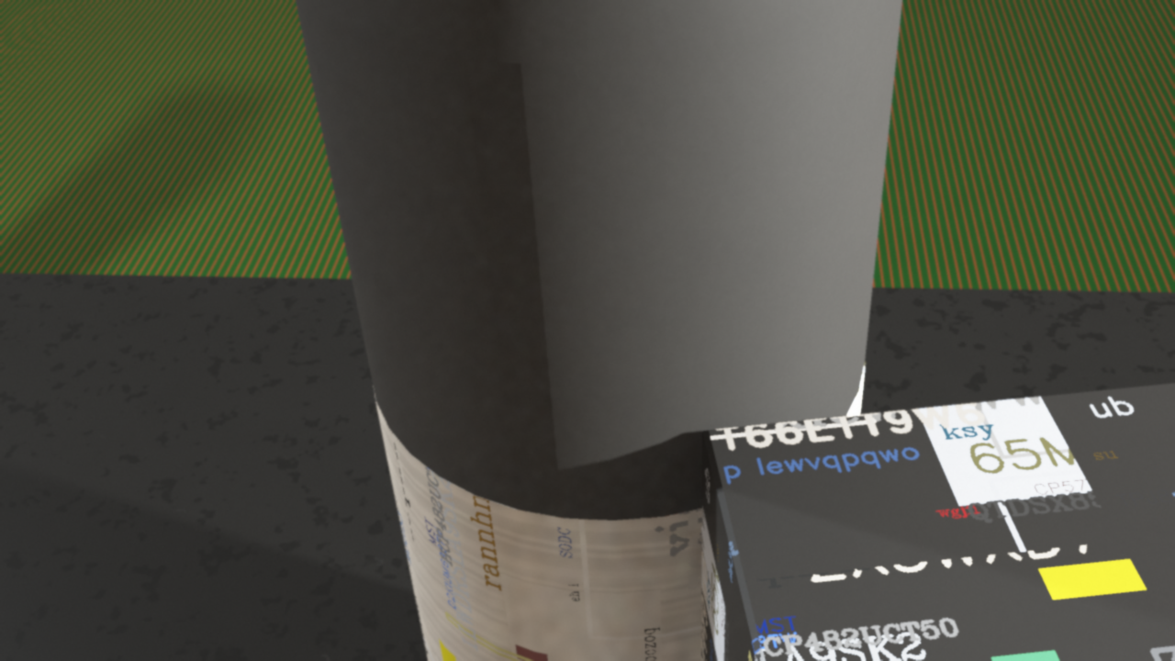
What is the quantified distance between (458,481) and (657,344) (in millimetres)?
47

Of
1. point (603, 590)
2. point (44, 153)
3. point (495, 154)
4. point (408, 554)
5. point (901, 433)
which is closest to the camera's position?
point (495, 154)

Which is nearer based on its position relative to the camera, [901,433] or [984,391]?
[901,433]

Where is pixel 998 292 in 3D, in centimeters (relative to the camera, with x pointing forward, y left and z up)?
(49.5, -15.5, 1.4)

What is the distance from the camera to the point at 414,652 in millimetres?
377

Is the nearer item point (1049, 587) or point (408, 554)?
point (1049, 587)

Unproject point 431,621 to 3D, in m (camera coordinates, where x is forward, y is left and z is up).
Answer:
(0.249, 0.030, -0.055)

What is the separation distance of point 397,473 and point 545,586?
0.034 metres

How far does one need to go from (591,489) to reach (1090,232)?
1.834 metres

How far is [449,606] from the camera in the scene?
23.6 centimetres

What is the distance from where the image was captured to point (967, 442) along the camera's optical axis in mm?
187

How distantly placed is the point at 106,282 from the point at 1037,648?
1.479 ft

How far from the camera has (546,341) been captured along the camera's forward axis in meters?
0.182

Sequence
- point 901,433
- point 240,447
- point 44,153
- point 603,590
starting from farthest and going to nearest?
point 44,153
point 240,447
point 603,590
point 901,433

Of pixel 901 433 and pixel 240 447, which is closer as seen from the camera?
pixel 901 433

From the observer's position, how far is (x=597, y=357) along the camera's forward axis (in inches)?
7.18

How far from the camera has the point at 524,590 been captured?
0.714ft

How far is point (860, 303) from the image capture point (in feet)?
0.676

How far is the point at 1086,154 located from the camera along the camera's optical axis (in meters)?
2.042

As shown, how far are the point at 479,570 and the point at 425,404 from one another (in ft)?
0.114

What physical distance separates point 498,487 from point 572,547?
15 millimetres

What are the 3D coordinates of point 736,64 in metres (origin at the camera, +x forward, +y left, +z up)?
(0.158, -0.018, 0.032)

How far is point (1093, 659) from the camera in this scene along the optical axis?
6.16 inches
